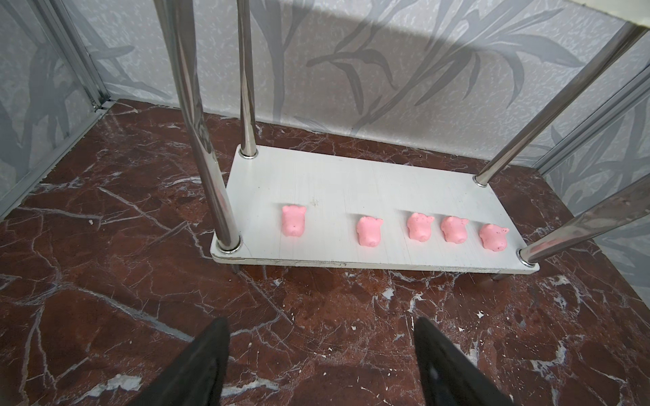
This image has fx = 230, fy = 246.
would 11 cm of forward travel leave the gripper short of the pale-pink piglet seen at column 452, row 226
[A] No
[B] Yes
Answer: [B] Yes
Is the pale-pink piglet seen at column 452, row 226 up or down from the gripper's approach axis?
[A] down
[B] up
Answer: [A] down
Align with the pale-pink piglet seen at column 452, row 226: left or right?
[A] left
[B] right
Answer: [B] right
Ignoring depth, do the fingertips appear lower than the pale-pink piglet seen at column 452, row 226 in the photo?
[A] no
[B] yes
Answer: [B] yes
